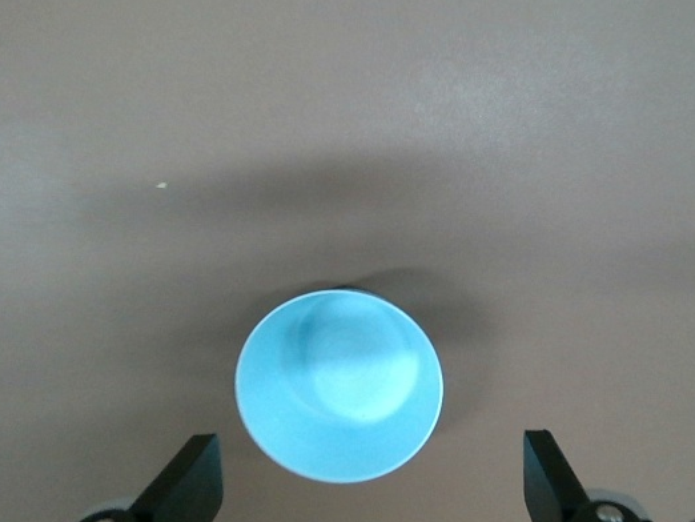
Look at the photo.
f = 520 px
By how much should the gripper move forward to bring its tips level with the blue bowl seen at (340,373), in cm? Answer in a sentence.
The blue bowl is 18.0 centimeters ahead.
Give me the side offset to the blue bowl, measured from the fingertips. In cm, please. Tell me briefly.
For the blue bowl: 3.2 centimeters left.
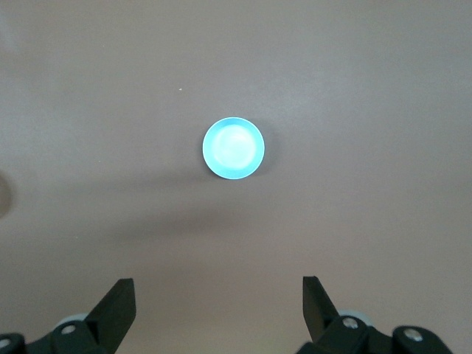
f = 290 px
By how much should the gripper move forward to bring its tips level with the blue bowl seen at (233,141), in cm? Answer in a sentence.
The blue bowl is 43.7 centimeters ahead.
Give me the side offset to the blue bowl, measured from the fingertips. In cm, please. Tell me briefly.
For the blue bowl: 0.6 centimeters right.
